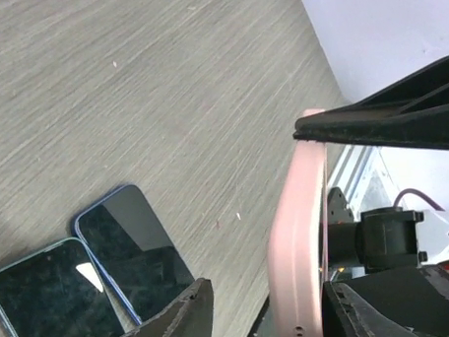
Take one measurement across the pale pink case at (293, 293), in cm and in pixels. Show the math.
Actual size ≈ 1.2 cm
Edges: (270, 293), (320, 293)
Apparent size = 320 - 270 = 50 px
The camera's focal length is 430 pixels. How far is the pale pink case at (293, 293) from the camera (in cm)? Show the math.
Depth = focal length · actual size / apparent size = 430 · 1.2 / 50 = 10.3 cm
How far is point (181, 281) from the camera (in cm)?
39.3
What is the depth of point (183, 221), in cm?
41.2
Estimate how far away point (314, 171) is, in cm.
13.4
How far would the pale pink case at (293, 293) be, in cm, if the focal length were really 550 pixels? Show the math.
Depth = focal length · actual size / apparent size = 550 · 1.2 / 50 = 13.2 cm
